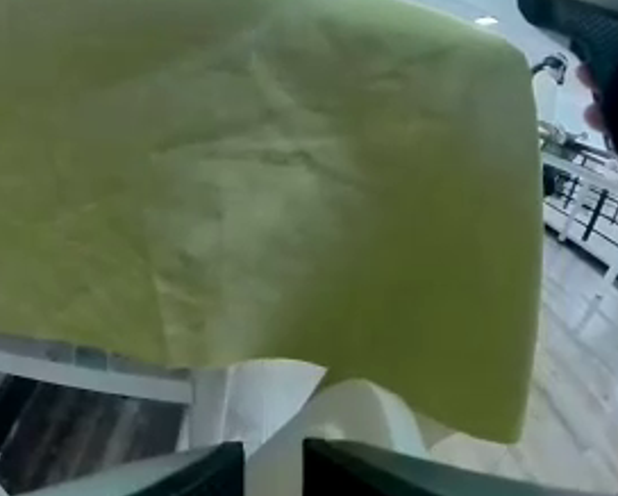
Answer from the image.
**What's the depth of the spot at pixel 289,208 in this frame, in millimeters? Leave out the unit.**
141

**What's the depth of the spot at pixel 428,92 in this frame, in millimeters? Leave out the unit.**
127

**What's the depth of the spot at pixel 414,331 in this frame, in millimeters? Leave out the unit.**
162

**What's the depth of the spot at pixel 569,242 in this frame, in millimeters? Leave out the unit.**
2555

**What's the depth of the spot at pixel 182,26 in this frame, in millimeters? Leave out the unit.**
106

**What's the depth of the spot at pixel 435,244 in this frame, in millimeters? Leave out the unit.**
148

